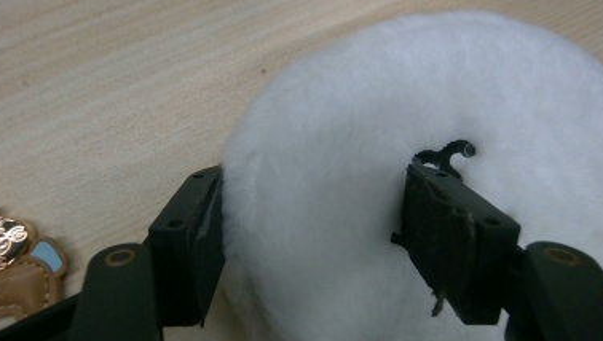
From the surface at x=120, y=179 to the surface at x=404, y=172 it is 9.1 centimetres.
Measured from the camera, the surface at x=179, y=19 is 11.9 centimetres away.
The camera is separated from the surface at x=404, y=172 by 10.5 centimetres.
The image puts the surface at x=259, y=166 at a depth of 9.5 centimetres.
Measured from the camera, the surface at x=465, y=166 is 11.1 centimetres away.
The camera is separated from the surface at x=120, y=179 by 11.2 centimetres.
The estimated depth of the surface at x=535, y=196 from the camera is 11.3 centimetres.
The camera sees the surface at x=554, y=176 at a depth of 11.5 centimetres.
